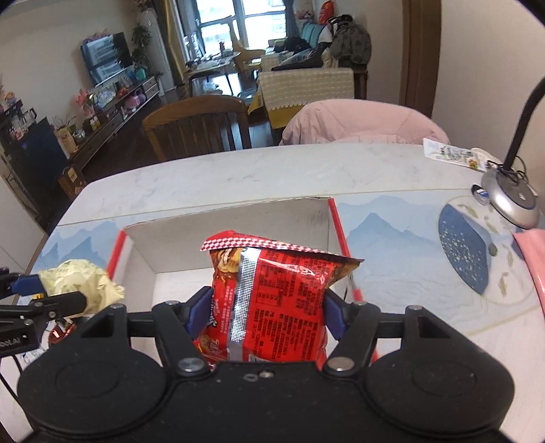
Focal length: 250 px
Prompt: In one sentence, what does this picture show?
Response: A black two-fingered gripper is at a shiny packet above a box on a table, with chairs and a window in the room behind.

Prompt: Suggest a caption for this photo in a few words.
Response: Robot gripper at work on a tabletop

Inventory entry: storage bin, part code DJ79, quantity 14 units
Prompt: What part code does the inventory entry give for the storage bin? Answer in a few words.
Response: DJ79

Prompt: What distance separates pixel (x=256, y=243) from the camera in mm? Just the number.
Response: 133

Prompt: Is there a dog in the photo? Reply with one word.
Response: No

